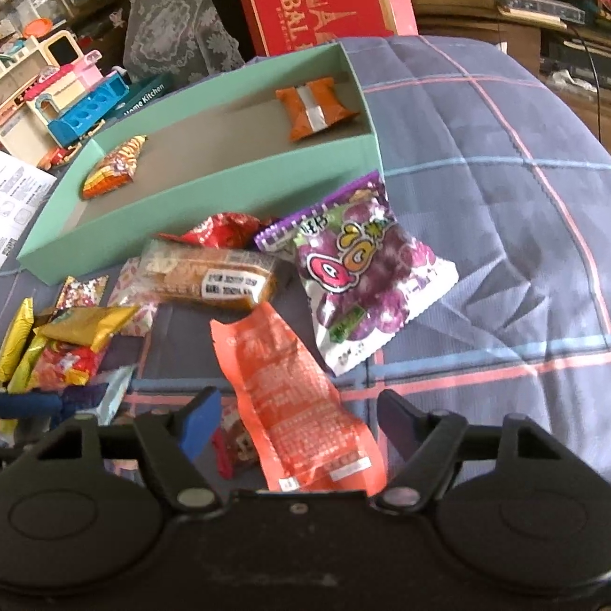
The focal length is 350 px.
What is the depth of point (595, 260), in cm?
17.0
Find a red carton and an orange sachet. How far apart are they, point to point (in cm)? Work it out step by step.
Red carton: pixel (283, 26), depth ≈ 54.4 cm
Orange sachet: pixel (311, 446), depth ≈ 14.1 cm
Gap in the image plane ≈ 64.4 cm
Depth gap = 54.4 − 14.1 = 40.3 cm
Distance = √(gap in the image plane² + depth gap²) = √(64.4² + 40.3²) = 76.0 cm
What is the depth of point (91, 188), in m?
0.378
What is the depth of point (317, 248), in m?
0.207
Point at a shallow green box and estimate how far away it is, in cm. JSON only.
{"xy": [217, 149], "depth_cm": 35.4}
